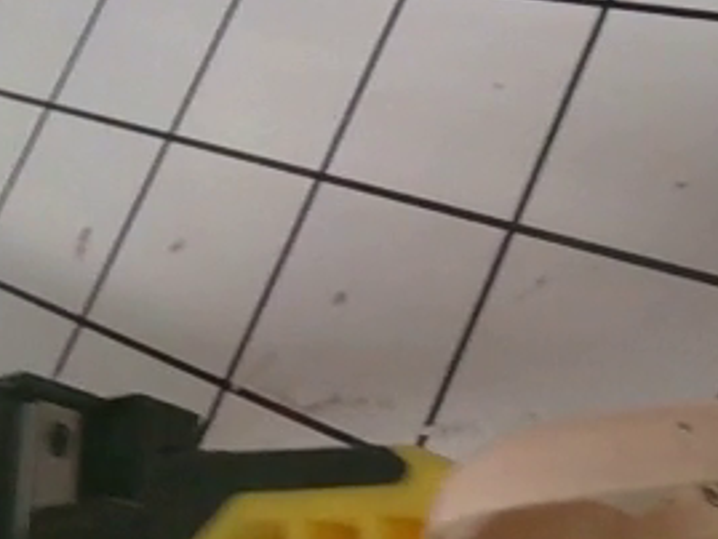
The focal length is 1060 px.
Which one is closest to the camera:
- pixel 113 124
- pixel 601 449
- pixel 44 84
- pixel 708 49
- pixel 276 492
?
pixel 601 449

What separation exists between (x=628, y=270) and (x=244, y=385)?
16.9 cm

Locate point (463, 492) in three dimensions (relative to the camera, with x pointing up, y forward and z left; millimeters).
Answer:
(-27, 129, -13)

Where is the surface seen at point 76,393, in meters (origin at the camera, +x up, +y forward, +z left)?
(-0.022, 0.184, 0.049)

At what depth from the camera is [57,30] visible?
1.995 ft

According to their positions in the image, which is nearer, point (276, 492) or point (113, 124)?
point (276, 492)

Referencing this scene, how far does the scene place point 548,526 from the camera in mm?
128

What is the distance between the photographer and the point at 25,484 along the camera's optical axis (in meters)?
0.170

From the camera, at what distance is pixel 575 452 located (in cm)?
12.4

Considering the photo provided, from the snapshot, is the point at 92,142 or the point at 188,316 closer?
the point at 188,316

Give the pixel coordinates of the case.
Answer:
(655, 468)

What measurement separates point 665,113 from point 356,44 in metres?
0.155

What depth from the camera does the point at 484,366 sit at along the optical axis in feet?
1.290

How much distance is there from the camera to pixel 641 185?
38.7cm

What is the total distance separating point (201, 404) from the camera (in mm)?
455

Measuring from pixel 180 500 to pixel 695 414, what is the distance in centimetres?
7.4

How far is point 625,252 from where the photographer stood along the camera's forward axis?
0.381 meters

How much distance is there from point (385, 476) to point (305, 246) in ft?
1.018
